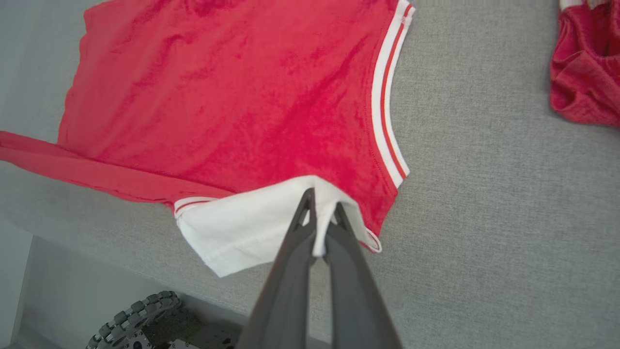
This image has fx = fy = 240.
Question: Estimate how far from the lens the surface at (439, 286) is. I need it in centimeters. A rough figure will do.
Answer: Around 18 cm.

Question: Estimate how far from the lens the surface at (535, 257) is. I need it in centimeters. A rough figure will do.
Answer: Around 17 cm.

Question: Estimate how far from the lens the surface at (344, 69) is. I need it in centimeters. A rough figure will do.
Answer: Around 21 cm.

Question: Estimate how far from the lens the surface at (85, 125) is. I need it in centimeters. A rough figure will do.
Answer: Around 28 cm.

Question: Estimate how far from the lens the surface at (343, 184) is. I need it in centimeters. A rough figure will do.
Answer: Around 20 cm.

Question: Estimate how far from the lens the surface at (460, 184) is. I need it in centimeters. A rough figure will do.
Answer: Around 18 cm.

